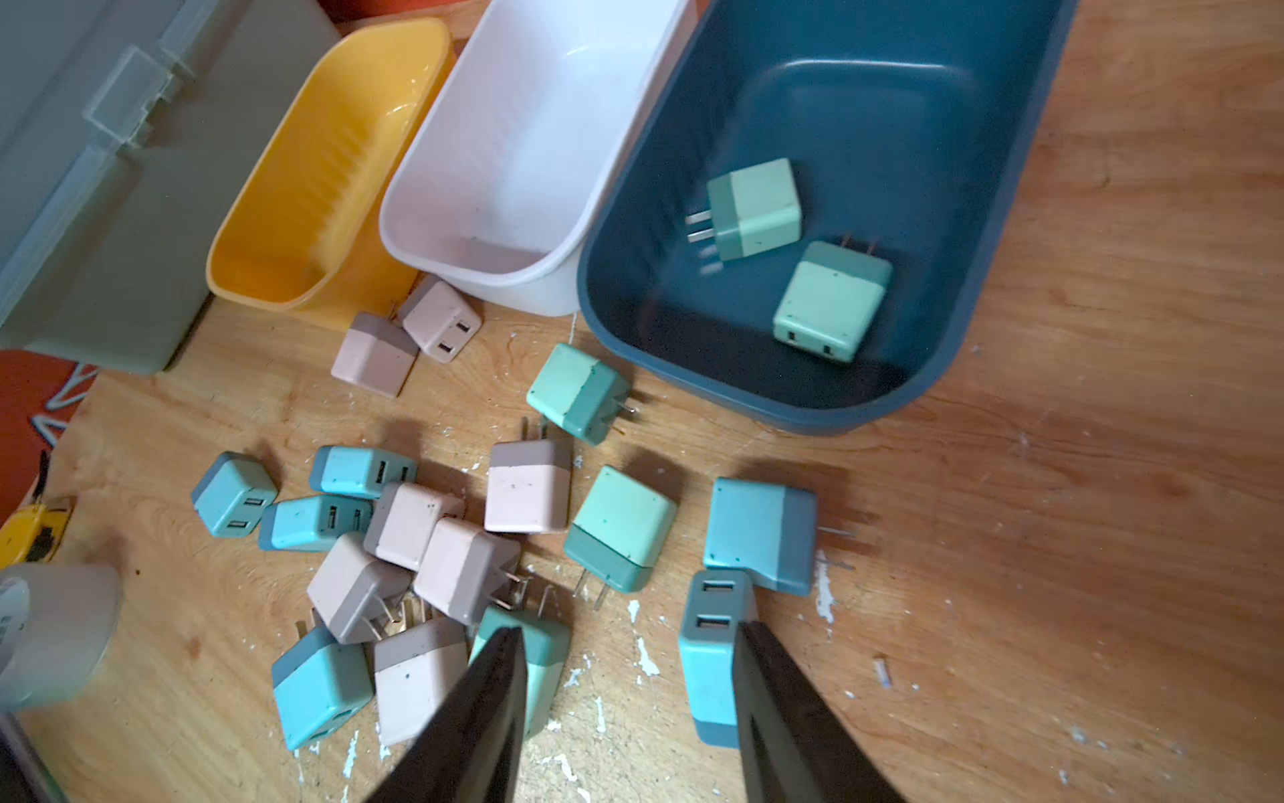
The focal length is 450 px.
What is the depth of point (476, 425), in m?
0.298
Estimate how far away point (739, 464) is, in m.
0.234
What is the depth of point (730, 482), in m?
0.208
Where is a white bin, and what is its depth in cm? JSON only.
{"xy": [505, 174], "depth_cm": 36.5}
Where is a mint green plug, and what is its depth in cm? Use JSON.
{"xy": [822, 319], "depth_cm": 21.3}
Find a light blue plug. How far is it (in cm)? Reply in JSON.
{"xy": [234, 494], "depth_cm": 31.8}
